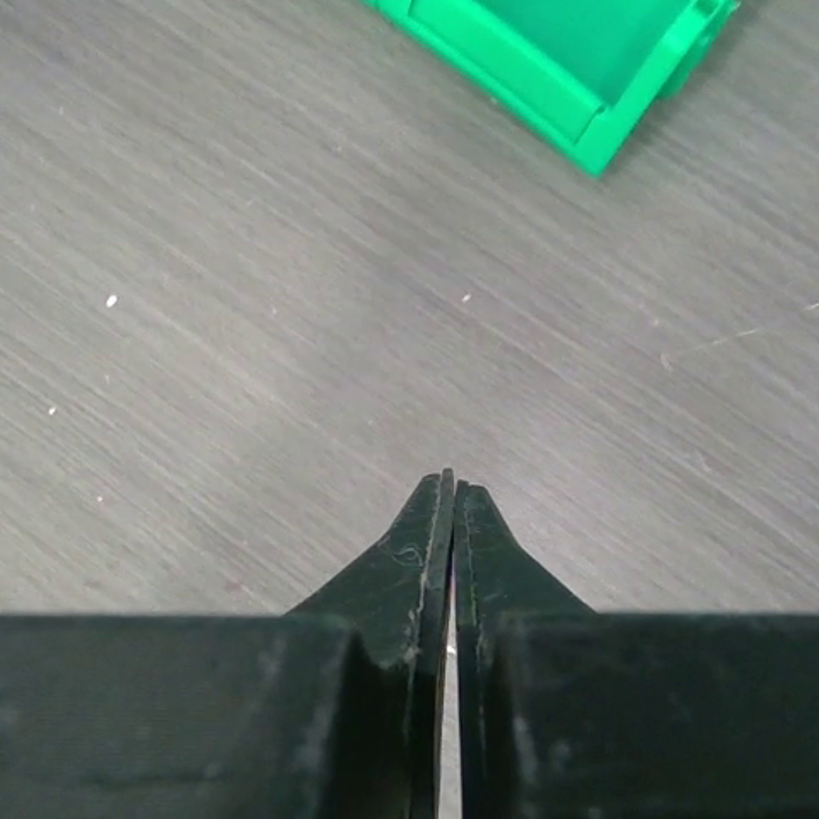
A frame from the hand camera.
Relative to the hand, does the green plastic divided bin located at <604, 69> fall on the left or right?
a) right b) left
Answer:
a
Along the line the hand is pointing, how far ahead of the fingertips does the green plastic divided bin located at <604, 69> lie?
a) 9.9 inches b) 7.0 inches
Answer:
a
